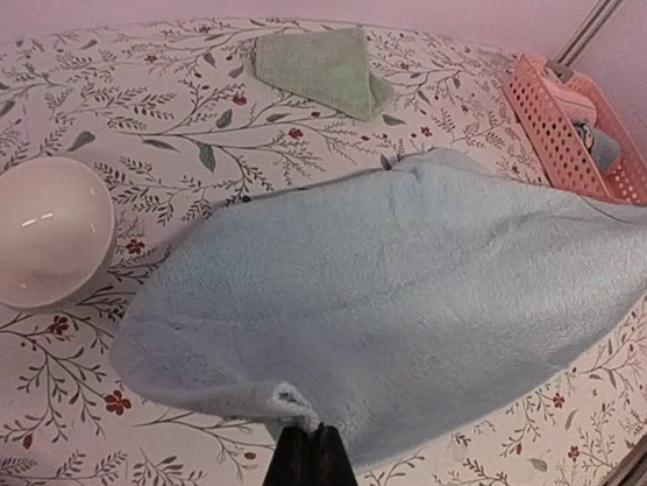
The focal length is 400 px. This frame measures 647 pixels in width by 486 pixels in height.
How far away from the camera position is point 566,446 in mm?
325

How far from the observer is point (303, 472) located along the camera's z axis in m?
0.074

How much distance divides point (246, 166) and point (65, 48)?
0.296 meters

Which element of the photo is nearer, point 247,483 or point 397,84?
point 247,483

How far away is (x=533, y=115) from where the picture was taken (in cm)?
52.8

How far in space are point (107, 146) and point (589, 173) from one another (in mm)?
565

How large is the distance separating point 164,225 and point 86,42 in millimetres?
294

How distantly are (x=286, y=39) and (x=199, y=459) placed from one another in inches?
17.05

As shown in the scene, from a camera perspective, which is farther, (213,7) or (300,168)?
(213,7)

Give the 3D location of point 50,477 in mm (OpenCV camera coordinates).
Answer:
(-191, 166, 200)

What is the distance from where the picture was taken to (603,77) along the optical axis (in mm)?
670

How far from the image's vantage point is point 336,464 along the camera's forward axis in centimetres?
7.4

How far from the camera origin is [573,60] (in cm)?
72.4

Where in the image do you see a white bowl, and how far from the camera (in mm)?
(38, 231), 258 mm

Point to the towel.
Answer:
[405, 305]

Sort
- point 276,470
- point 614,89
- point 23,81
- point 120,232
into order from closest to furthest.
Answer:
point 276,470
point 120,232
point 23,81
point 614,89

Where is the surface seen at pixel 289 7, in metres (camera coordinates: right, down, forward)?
(-0.046, -0.335, 0.497)

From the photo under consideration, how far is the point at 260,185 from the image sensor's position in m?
0.362

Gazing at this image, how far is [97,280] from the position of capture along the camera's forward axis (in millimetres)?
233
